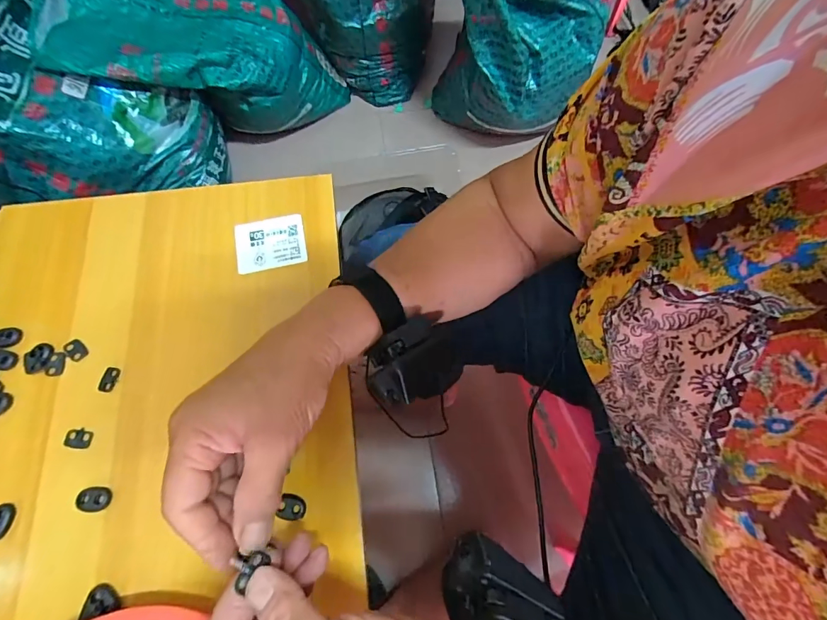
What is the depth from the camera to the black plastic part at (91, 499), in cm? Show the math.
Edge pixels: (75, 499), (112, 499)
True span across the view: about 2.5 cm
Span in pixels = 112 - 75 = 37 px
Focal length: about 410 px
Depth = focal length * true span / span in pixels = 410 * 2.5 / 37 = 27.7 cm
